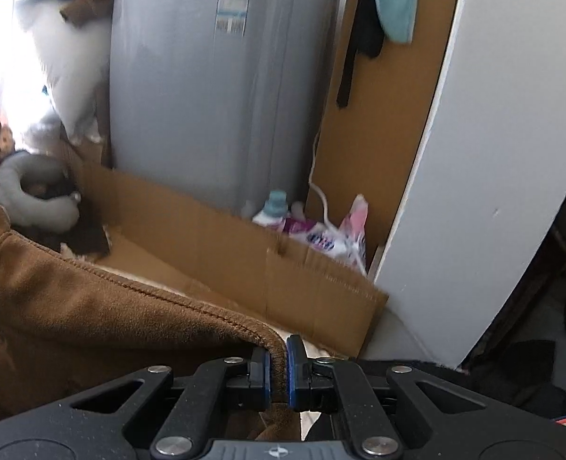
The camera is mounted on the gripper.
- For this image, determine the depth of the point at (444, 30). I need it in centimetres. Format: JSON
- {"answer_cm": 66.4}
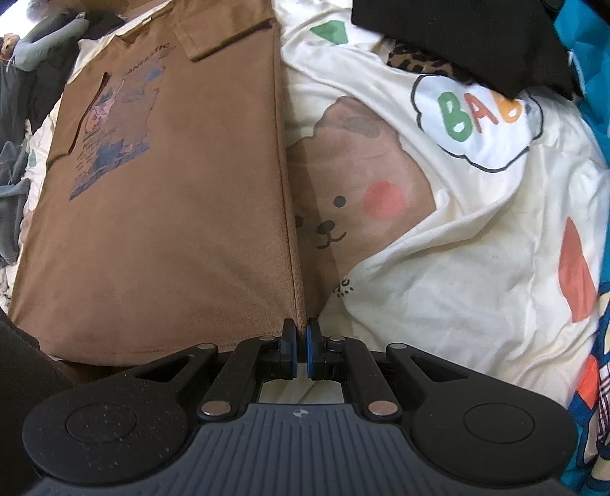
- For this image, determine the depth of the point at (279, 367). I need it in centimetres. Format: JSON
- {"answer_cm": 9.4}
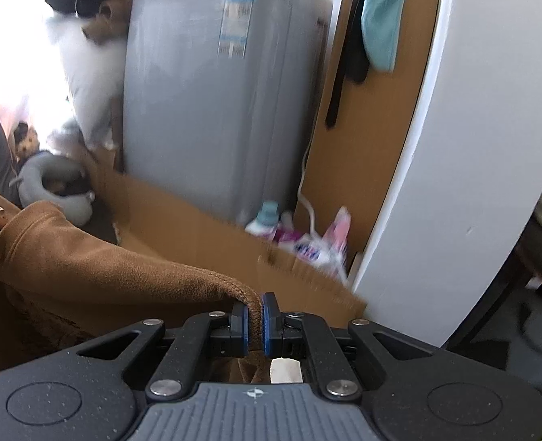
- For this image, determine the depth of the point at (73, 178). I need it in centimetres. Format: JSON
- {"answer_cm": 86.7}
